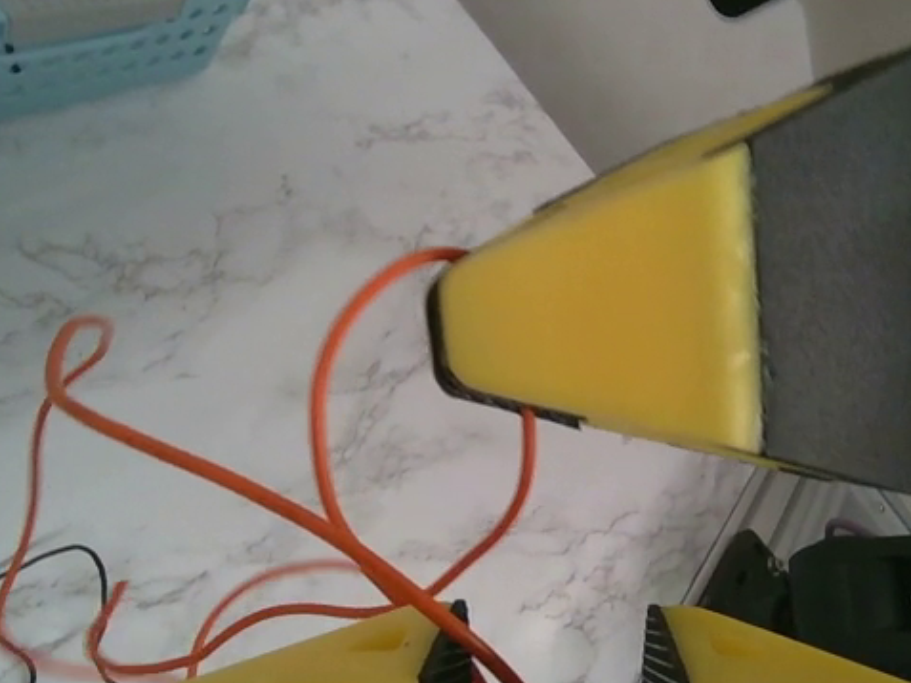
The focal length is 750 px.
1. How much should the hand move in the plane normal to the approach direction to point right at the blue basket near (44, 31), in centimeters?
20.8 cm left, 6.2 cm up
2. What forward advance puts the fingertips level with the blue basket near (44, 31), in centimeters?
25.7 cm
